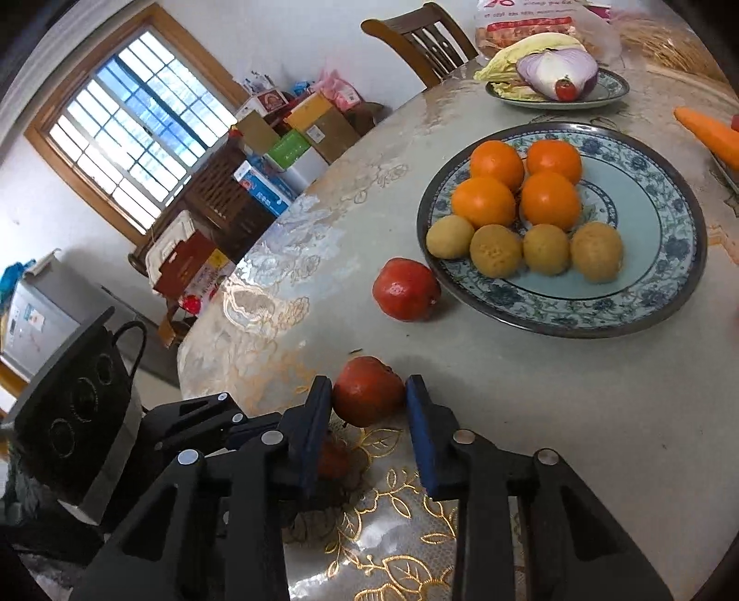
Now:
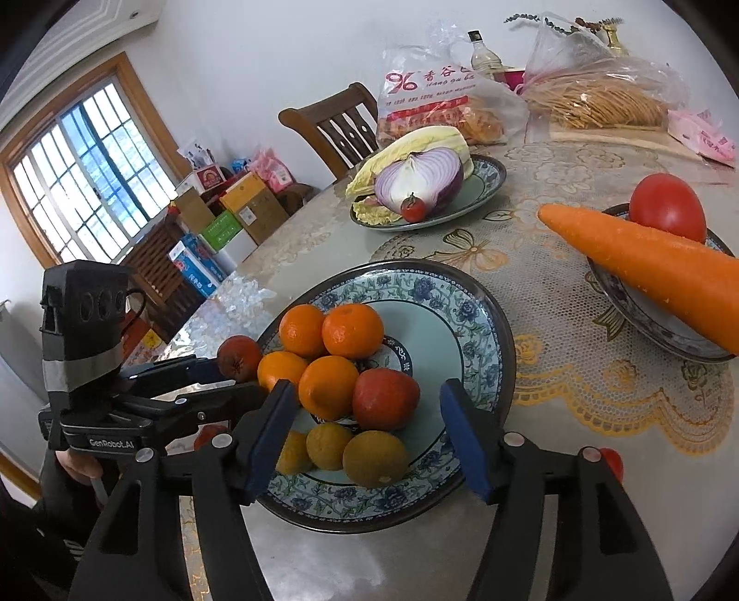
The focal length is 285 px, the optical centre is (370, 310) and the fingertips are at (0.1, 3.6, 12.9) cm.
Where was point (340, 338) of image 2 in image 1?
[550, 163]
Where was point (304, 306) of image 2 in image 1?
[498, 142]
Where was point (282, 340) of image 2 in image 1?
[473, 173]
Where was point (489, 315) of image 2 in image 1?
[659, 166]
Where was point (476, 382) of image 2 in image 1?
[668, 211]
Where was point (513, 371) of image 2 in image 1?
[697, 205]
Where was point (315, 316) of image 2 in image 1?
[512, 152]
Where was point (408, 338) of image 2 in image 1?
[595, 180]
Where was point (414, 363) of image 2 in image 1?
[610, 197]
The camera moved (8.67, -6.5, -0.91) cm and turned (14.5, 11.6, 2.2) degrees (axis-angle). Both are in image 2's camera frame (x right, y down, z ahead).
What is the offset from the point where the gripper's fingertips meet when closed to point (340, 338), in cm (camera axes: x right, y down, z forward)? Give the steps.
Same point in image 1: (550, 163)
Lens distortion: too large to triangulate
Estimated depth ≈ 15.5 cm
Right of the camera = (x − centre x) × depth / focal length = (340 − 370) × 15.5 / 285 = -1.6 cm
Down from the camera = (y − centre y) × depth / focal length = (338 − 310) × 15.5 / 285 = 1.5 cm
Offset = (right, down, depth) − fingertips = (-1.6, 1.5, 15.5) − (0.1, 3.6, 12.9) = (-1.7, -2.1, 2.6) cm
Would closing now pinch that exact spot? no
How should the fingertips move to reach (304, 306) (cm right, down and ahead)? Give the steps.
Same point in image 1: (498, 142)
Lens distortion: too large to triangulate
Estimated depth ≈ 17.7 cm
Right of the camera = (x − centre x) × depth / focal length = (304 − 370) × 17.7 / 285 = -4.1 cm
Down from the camera = (y − centre y) × depth / focal length = (306 − 310) × 17.7 / 285 = -0.2 cm
Offset = (right, down, depth) − fingertips = (-4.1, -0.2, 17.7) − (0.1, 3.6, 12.9) = (-4.2, -3.8, 4.8) cm
Would closing now pinch that exact spot? no
